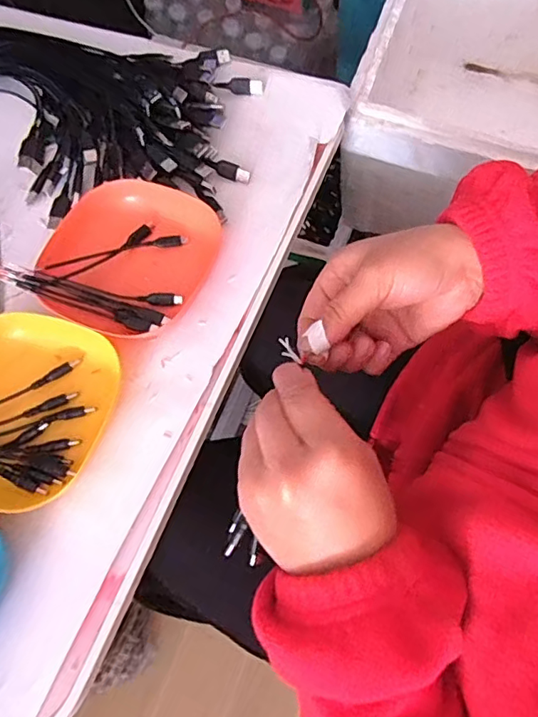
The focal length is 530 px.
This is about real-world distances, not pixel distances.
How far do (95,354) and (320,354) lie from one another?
0.219 m

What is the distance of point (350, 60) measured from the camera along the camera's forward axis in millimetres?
862

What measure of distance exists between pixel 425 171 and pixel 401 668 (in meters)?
0.482

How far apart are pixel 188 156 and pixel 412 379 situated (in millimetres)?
289

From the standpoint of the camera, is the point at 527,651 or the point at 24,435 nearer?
the point at 527,651

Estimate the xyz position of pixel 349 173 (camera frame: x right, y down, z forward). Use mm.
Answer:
(99, -226, 614)

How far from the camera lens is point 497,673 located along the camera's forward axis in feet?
0.762

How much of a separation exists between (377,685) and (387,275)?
0.197 m

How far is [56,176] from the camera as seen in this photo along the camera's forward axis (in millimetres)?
512

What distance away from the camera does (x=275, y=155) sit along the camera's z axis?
1.625ft

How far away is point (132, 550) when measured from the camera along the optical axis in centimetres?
40.8

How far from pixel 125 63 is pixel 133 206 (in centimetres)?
17.2

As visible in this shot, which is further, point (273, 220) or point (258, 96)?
point (258, 96)

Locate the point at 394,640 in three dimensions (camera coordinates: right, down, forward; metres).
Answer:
(0.058, 0.125, 0.243)

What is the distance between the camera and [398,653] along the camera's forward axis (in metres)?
0.240

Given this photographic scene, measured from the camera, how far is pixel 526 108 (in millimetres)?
745

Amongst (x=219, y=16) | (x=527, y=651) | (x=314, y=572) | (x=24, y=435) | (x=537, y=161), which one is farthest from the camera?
(x=219, y=16)

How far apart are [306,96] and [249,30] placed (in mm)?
588

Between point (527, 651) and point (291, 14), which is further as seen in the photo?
point (291, 14)

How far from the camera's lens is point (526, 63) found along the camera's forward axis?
709 mm

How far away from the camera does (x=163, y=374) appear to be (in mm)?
444

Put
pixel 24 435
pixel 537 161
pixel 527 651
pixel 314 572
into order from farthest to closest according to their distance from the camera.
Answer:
pixel 537 161 > pixel 24 435 > pixel 314 572 > pixel 527 651

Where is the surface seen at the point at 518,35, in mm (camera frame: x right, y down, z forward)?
(358, -466, 678)
